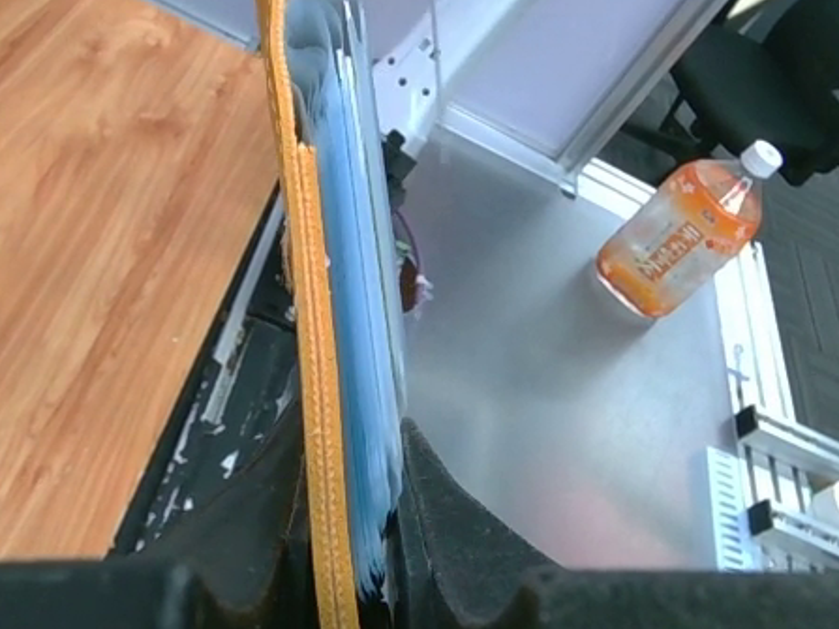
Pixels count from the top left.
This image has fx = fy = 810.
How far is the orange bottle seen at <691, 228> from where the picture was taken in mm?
755 mm

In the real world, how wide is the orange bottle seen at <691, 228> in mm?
93 mm

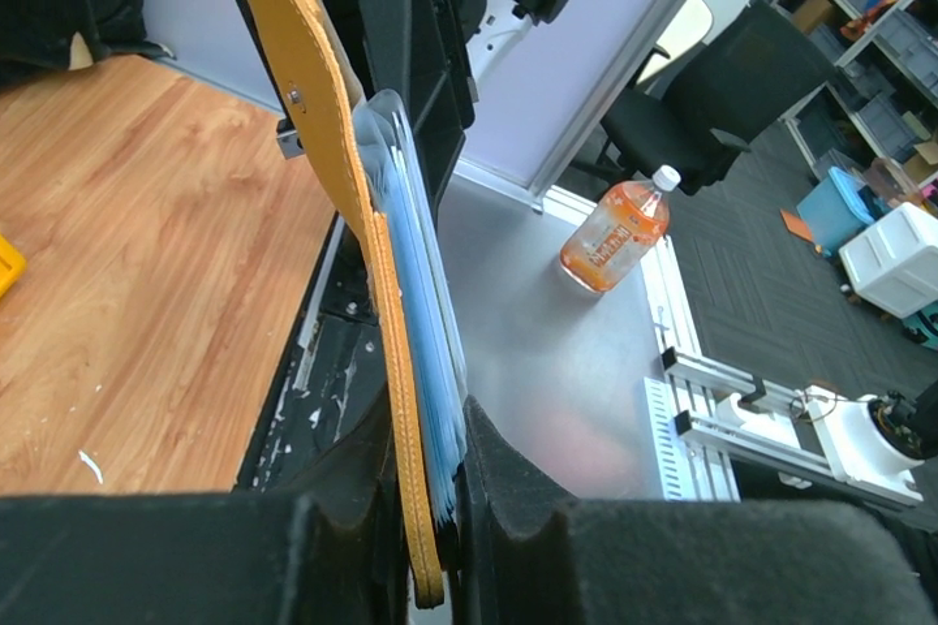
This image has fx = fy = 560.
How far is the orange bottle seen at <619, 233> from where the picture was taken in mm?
768 mm

